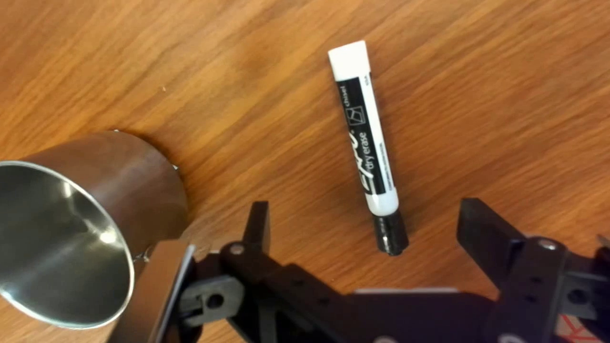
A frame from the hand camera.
The surface at (52,150) is at a depth of 6.9 in.
The depth at the surface at (197,26) is 7.8 in.
The surface at (178,188) lies at a distance from the surface at (52,150) of about 2.8 in.
The depth of the surface at (178,188) is 8.8 in.
Of the surface at (489,144) and the surface at (108,236), nearest the camera position is the surface at (489,144).
